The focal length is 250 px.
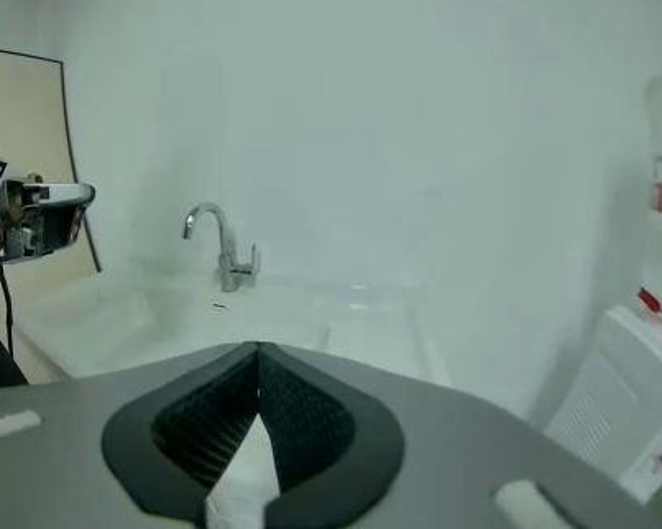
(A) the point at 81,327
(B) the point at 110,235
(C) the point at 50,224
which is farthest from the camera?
(B) the point at 110,235

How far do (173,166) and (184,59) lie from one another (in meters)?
0.358

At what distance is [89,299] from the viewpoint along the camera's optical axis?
52.2 centimetres

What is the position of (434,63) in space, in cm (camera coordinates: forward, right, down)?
(49.1, 28.2, -46.5)

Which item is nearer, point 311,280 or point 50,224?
point 50,224

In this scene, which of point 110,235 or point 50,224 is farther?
point 110,235

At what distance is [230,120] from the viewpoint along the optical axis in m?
0.584

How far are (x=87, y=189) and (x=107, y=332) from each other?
1.269 ft

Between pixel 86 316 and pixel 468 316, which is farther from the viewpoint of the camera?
pixel 468 316

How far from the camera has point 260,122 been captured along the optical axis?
0.580 metres

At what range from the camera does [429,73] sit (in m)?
0.502

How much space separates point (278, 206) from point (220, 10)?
64.2 cm

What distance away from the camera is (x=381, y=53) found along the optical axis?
49.4 cm

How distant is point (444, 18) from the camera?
445mm

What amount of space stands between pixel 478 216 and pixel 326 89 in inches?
19.49

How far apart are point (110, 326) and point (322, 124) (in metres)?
0.741

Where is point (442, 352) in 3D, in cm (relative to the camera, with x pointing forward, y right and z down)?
(74.1, 33.3, 26.1)

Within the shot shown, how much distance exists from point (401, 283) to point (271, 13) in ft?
2.706

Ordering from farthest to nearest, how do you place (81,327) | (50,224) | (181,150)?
(181,150)
(81,327)
(50,224)

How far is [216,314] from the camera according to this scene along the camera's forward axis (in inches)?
24.56

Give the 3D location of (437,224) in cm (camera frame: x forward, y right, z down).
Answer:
(62.5, 27.0, -9.4)

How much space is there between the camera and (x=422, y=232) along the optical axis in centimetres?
63.6

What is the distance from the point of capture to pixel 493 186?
57.9 centimetres
